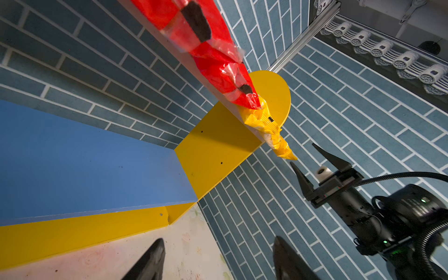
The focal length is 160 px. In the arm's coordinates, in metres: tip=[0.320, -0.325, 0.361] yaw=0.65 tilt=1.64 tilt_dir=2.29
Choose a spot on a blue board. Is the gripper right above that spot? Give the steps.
Blue board: pixel (75, 169)
Where the gripper would land: below the image
Gap right in the image ≈ -0.138 m
Gap up in the image ≈ 0.177 m
Image right, in the arm's axes = (cos(yaw), sin(yaw)) = (cos(0.65), sin(0.65)) = (0.796, 0.605)
Image up, in the arm's axes = (-sin(yaw), cos(yaw)) = (-0.605, 0.796)
Move = gap right × image right + gap up × image up = -0.138 × (0.796, 0.605) + 0.177 × (-0.605, 0.796) = (-0.217, 0.057) m
Target = tip + move = (0.320, -0.325) + (-0.217, 0.057) = (0.103, -0.268) m
Length of the move = √((-0.217)² + 0.057²) = 0.224 m
Lined up (within 0.02 m)? 0.224 ≥ 0.02, so no
